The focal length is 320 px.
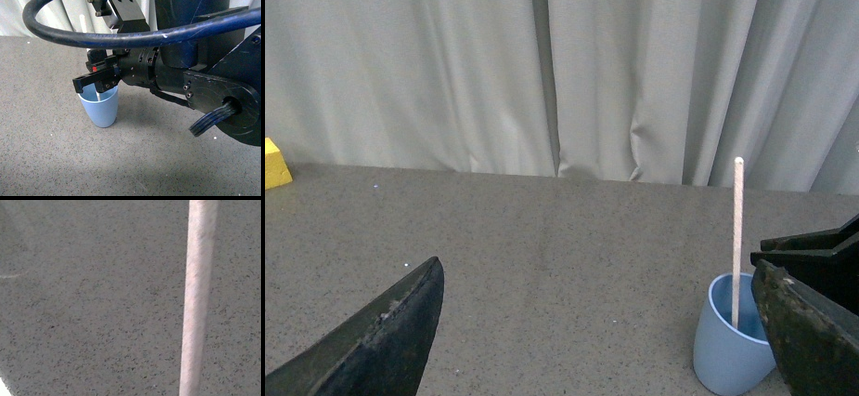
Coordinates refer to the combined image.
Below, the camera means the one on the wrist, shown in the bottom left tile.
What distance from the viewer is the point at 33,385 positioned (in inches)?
12.05

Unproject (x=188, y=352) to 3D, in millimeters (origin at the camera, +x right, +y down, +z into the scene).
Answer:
(15, 14, 81)

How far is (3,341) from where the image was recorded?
1.187 ft

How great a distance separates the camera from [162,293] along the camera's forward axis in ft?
1.151

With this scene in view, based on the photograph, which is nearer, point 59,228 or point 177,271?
point 177,271

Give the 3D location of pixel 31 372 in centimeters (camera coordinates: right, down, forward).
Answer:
(-9.9, 7.5, 31.9)

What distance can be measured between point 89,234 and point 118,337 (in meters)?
0.209

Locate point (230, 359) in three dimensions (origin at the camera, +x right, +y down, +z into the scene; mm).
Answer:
(87, 53, 270)

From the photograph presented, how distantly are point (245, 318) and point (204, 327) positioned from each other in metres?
0.237

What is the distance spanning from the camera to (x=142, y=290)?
36.3cm

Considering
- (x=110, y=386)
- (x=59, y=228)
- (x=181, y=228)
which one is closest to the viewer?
(x=110, y=386)

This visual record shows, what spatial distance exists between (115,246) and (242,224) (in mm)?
165

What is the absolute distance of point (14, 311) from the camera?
1.297 feet

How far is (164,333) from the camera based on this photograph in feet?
1.015

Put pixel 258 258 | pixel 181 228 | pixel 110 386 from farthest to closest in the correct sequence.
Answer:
1. pixel 181 228
2. pixel 258 258
3. pixel 110 386

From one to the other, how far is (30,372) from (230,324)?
20.3 cm

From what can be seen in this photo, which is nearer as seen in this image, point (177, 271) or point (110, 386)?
point (110, 386)

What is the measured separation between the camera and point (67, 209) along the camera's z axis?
1.809 feet

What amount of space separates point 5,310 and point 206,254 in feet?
1.225

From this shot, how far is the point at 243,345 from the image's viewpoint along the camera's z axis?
0.276 meters

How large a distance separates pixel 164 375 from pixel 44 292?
0.204m

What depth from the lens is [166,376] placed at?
0.274 meters
